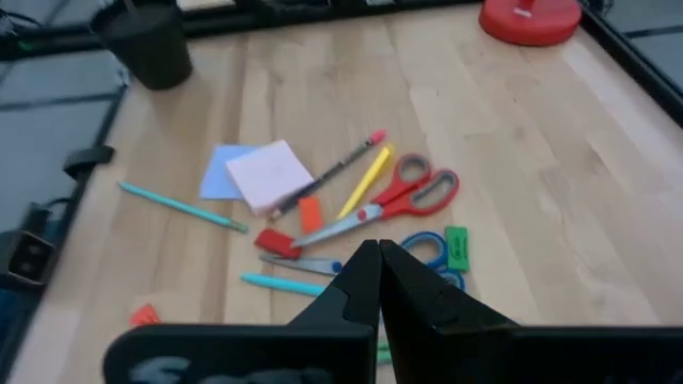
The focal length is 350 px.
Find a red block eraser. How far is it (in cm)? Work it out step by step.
Pixel: (271, 240)
Endpoints: (258, 235), (300, 252)
Size in pixels = √((300 − 258)² + (252 − 235)²) = 45 px
True size ≈ 4.8 cm
Depth = focal length × true size / size in pixels = 350 × 4.8 / 45 = 37.3 cm
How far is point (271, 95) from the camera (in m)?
0.497
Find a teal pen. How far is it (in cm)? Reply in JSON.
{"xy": [133, 190], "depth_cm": 40.5}
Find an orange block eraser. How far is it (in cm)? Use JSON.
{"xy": [310, 203], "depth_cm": 37.6}
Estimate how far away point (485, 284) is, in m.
0.317
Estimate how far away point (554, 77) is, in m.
0.477
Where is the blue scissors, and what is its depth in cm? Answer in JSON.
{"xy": [442, 257], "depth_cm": 32.4}
